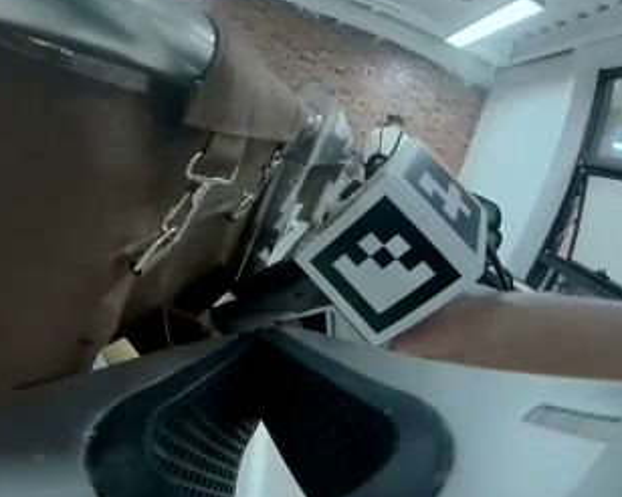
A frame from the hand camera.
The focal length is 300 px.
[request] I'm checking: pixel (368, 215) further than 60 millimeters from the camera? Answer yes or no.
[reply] Yes
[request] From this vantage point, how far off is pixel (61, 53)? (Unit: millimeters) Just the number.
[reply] 48
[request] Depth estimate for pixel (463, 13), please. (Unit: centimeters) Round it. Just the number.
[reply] 236
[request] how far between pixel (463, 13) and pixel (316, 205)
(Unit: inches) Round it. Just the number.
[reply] 114
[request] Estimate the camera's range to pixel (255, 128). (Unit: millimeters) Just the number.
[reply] 119
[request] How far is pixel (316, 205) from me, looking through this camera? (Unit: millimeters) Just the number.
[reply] 1039
